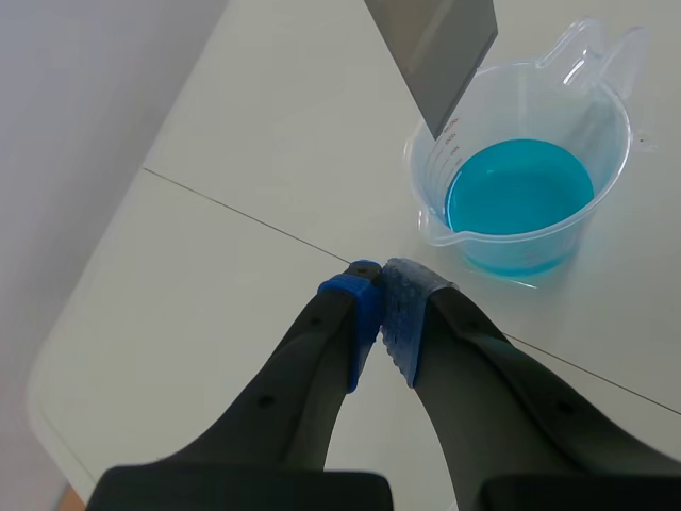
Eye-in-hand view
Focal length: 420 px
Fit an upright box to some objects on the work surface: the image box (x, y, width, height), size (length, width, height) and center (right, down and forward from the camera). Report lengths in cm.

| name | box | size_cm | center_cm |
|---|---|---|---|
| clear plastic measuring cup | [404, 18, 244, 258] | [18.4, 9.1, 8.1] | [12.2, -6.4, 21.9] |

